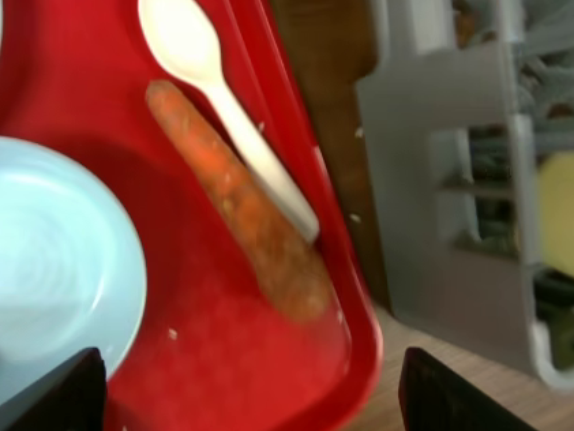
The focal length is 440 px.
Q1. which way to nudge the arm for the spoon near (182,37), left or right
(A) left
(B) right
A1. A

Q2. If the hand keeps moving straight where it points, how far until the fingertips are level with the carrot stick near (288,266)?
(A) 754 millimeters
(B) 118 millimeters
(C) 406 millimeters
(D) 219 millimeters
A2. B

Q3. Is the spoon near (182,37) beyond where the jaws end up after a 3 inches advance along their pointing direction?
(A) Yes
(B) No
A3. A

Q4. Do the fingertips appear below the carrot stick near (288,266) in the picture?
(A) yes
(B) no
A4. A

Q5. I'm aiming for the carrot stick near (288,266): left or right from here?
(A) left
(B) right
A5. B

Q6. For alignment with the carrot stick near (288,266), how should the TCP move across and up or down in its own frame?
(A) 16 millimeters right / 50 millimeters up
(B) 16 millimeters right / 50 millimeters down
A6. B

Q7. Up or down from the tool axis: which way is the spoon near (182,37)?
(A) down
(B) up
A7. B

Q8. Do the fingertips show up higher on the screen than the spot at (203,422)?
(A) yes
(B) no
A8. A

